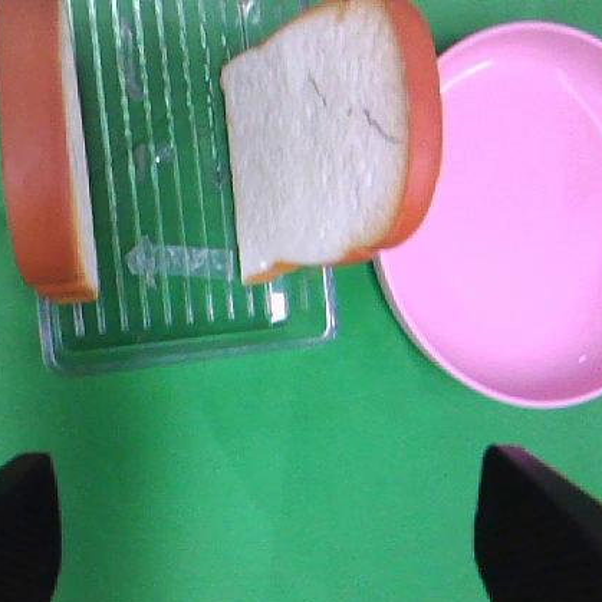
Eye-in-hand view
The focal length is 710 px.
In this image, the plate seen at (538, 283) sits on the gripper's right.
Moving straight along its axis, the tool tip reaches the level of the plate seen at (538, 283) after 29.8 cm.
